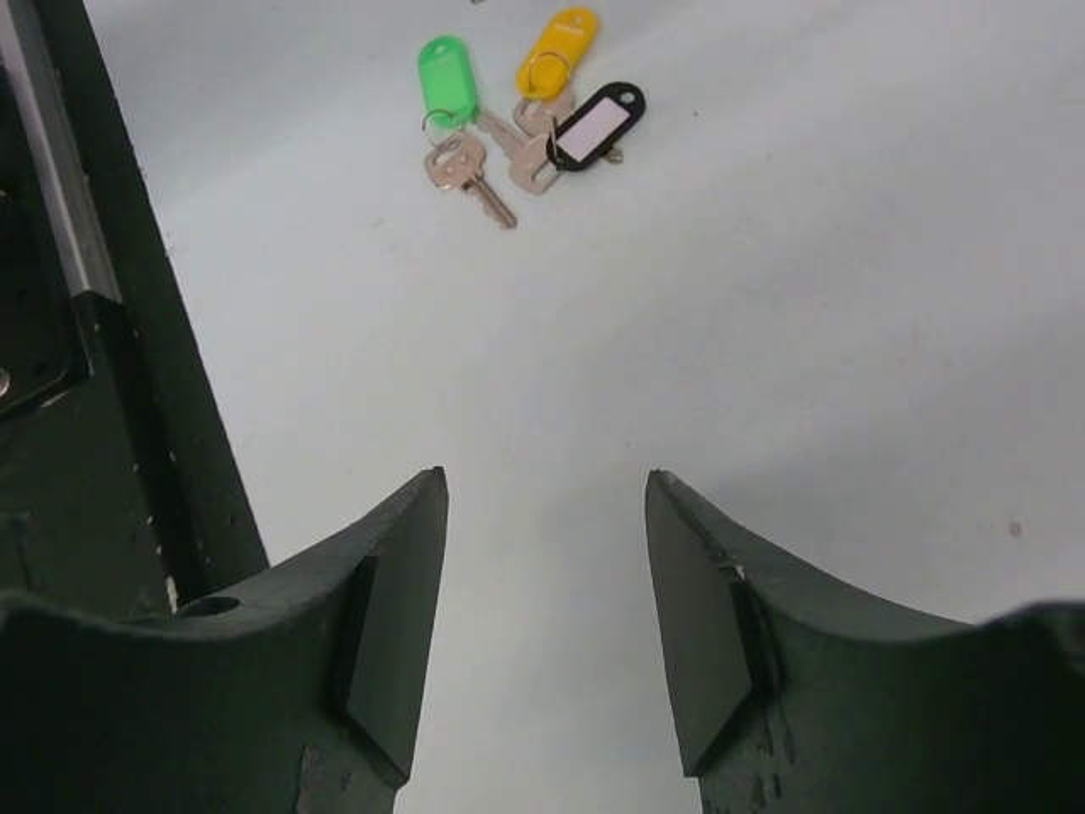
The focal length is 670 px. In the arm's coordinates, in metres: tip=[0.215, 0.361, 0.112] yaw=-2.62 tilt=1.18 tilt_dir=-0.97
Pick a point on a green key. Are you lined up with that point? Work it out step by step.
Green key: pixel (450, 94)
Spot straight below the gripper: (599, 529)
Gap right in the image ≈ -0.057 m
Gap up in the image ≈ 0.186 m
Image right, in the arm's axes = (cos(yaw), sin(yaw)) = (cos(-2.62), sin(-2.62)) = (-0.867, -0.498)
Image up, in the arm's axes = (-sin(yaw), cos(yaw)) = (0.498, -0.867)
Move = gap right × image right + gap up × image up = -0.057 × (-0.867, -0.498) + 0.186 × (0.498, -0.867) = (0.142, -0.133) m
Target = tip + move = (0.215, 0.361) + (0.142, -0.133) = (0.357, 0.228) m
Distance to move = √(0.142² + (-0.133)²) = 0.195 m
Lined up (within 0.02 m)? 0.195 ≥ 0.02, so no
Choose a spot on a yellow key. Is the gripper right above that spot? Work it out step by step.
Yellow key: pixel (545, 75)
Spot straight below the gripper: (599, 529)
Gap right in the image ≈ -0.015 m
Gap up in the image ≈ 0.189 m
Image right, in the arm's axes = (cos(yaw), sin(yaw)) = (cos(-2.62), sin(-2.62)) = (-0.867, -0.498)
Image up, in the arm's axes = (-sin(yaw), cos(yaw)) = (0.498, -0.867)
Move = gap right × image right + gap up × image up = -0.015 × (-0.867, -0.498) + 0.189 × (0.498, -0.867) = (0.107, -0.156) m
Target = tip + move = (0.215, 0.361) + (0.107, -0.156) = (0.322, 0.205) m
Distance to move = √(0.107² + (-0.156)²) = 0.189 m
Lined up (within 0.02 m)? 0.189 ≥ 0.02, so no
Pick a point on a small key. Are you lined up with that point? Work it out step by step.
Small key: pixel (453, 165)
Spot straight below the gripper: (599, 529)
Gap right in the image ≈ -0.056 m
Gap up in the image ≈ 0.155 m
Image right, in the arm's axes = (cos(yaw), sin(yaw)) = (cos(-2.62), sin(-2.62)) = (-0.867, -0.498)
Image up, in the arm's axes = (-sin(yaw), cos(yaw)) = (0.498, -0.867)
Move = gap right × image right + gap up × image up = -0.056 × (-0.867, -0.498) + 0.155 × (0.498, -0.867) = (0.126, -0.106) m
Target = tip + move = (0.215, 0.361) + (0.126, -0.106) = (0.341, 0.255) m
Distance to move = √(0.126² + (-0.106)²) = 0.165 m
Lined up (within 0.02 m)? 0.165 ≥ 0.02, so no
